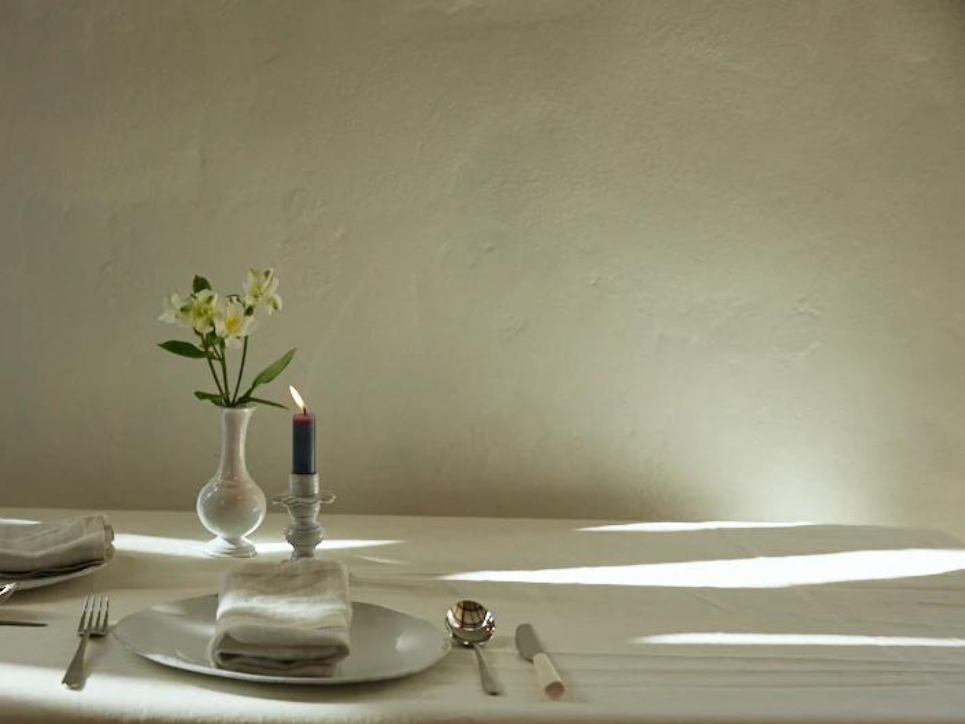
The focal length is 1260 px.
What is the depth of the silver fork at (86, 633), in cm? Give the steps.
Opposite edges: (102, 595), (75, 690)
Real span parallel to the image plane: about 10.1 cm
Apparent span = sqrt((102 - 75)^2 + (690 - 595)^2) = 99 px
Depth = focal length * real span / apparent span = 1260 * 10.1 / 99 = 128.5 cm
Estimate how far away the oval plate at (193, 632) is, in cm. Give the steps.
Opposite edges: (114, 634), (450, 649)
Real span parallel to the image plane: about 33.7 cm
Apparent span = sqrt((450 - 114)^2 + (649 - 634)^2) = 336 px
Depth = focal length * real span / apparent span = 1260 * 33.7 / 336 = 126.4 cm
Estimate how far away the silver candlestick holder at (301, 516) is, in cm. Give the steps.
Opposite edges: (315, 474), (292, 558)
Real span parallel to the image plane: about 10.6 cm
Apparent span = sqrt((315 - 292)^2 + (558 - 474)^2) = 87 px
Depth = focal length * real span / apparent span = 1260 * 10.6 / 87 = 153.5 cm
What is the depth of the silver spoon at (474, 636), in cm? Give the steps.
Opposite edges: (449, 606), (501, 692)
Real span parallel to the image plane: about 10.3 cm
Apparent span = sqrt((501 - 449)^2 + (692 - 606)^2) = 100 px
Depth = focal length * real span / apparent span = 1260 * 10.3 / 100 = 129.8 cm
